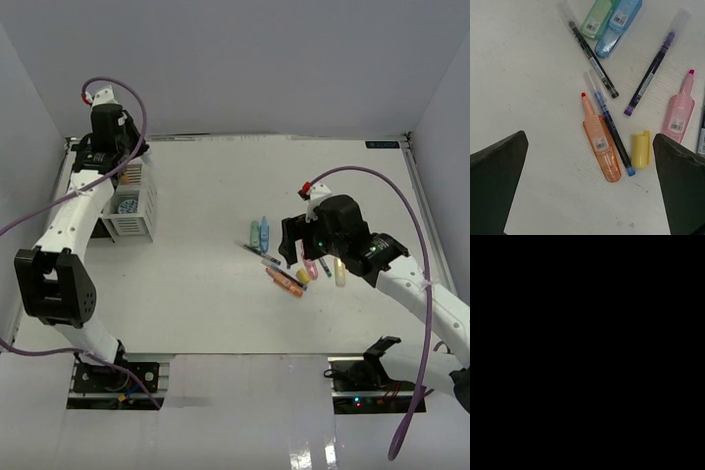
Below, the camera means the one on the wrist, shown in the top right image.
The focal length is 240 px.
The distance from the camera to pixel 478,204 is 3.8 inches.
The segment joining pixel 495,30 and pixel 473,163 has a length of 11.3 inches.
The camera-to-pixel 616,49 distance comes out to 11.7 inches.
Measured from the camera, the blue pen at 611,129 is 11.6 inches away.
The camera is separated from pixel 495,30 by 13.1 inches.
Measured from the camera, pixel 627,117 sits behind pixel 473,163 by 7.9 inches.
